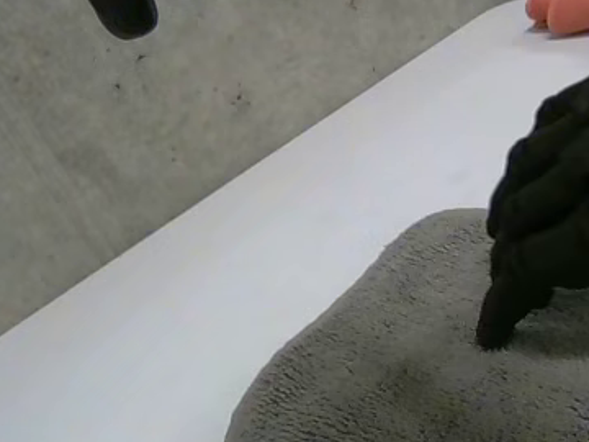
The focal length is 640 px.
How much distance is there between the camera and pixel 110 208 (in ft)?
2.318

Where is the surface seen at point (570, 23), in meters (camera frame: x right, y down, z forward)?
(0.275, -0.198, 0.604)

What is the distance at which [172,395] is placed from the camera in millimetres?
406

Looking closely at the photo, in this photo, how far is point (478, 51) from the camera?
741 mm

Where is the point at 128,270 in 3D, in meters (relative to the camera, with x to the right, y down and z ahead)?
(-0.158, 0.047, 0.651)

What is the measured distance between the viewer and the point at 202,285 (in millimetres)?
527

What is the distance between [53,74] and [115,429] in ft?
1.289

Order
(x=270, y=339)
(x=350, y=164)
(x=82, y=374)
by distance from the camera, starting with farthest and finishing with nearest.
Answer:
(x=350, y=164) > (x=82, y=374) > (x=270, y=339)

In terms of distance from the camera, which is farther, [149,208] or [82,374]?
[149,208]

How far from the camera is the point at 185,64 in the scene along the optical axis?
722 millimetres

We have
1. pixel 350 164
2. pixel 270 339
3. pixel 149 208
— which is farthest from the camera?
pixel 149 208

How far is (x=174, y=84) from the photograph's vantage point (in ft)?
2.359

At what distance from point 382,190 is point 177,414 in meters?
0.230

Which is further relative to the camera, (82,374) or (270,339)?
(82,374)

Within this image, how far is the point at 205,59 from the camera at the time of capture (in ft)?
2.401

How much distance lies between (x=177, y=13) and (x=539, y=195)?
59.1cm

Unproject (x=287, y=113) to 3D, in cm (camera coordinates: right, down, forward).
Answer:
(-0.8, -13.1, 78.8)

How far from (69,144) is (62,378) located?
0.866 ft

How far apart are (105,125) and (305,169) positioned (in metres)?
0.213

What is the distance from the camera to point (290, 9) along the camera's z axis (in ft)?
2.531

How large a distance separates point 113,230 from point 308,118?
26.4cm

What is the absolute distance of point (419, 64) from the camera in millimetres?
825

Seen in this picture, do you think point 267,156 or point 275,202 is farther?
point 267,156
